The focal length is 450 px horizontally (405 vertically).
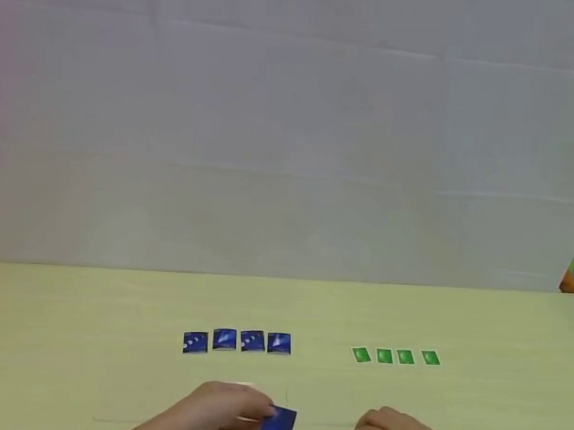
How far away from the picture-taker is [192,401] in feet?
1.31

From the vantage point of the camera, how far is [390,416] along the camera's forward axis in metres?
0.47

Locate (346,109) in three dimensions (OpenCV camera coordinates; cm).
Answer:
(7.3, -14.4, 56.5)

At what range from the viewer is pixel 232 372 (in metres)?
0.56

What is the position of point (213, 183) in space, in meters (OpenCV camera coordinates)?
(-0.097, -0.045, 0.592)

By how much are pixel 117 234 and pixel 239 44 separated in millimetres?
322

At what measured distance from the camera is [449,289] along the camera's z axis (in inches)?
29.38

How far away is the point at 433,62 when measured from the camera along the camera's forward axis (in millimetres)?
556

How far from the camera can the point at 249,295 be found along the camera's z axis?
68.4 centimetres

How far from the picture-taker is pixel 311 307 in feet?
2.22

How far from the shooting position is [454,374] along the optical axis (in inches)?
23.15

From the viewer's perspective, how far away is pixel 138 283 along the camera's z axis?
68.7 centimetres

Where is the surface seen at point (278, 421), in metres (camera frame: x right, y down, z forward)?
(-0.009, 0.231, 0.444)

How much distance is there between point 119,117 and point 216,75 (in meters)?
0.13
